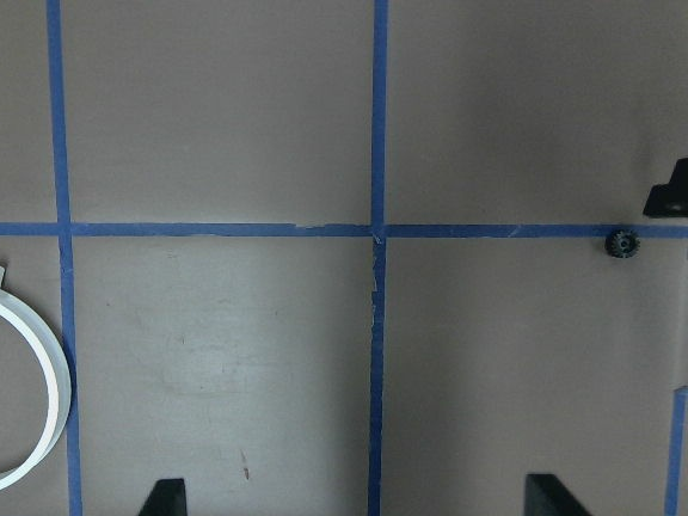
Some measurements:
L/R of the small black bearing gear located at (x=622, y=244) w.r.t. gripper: right
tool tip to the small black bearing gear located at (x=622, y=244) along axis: 27 cm
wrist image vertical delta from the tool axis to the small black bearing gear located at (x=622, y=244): 6 cm up
